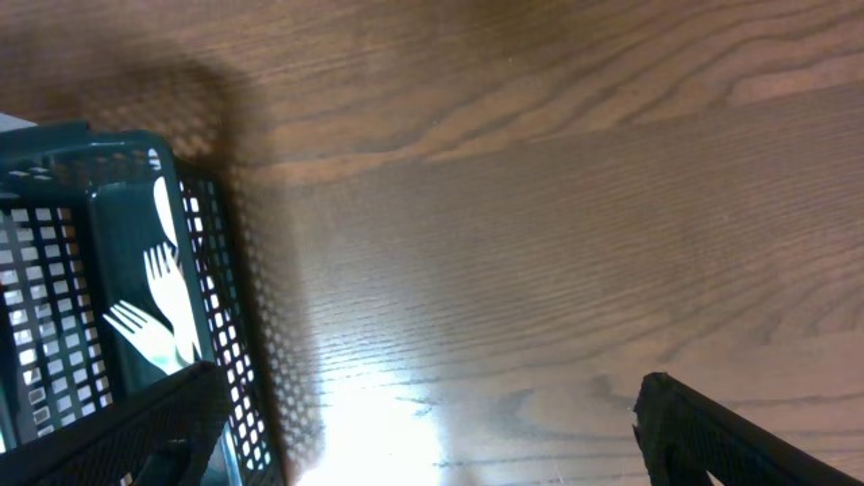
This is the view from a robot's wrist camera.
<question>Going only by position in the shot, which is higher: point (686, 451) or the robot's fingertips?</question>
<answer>The robot's fingertips</answer>
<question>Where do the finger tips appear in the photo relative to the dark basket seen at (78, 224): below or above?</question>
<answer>Below</answer>
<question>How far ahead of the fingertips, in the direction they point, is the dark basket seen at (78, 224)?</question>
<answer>0.211 m</answer>
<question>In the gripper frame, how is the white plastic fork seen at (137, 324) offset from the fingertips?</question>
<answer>Left 0.210 m; down 0.113 m; forward 0.186 m</answer>
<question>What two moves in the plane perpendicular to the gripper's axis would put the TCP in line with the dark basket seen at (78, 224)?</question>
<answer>Left 0.249 m; down 0.046 m</answer>
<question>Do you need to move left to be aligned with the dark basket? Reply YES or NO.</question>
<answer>YES</answer>
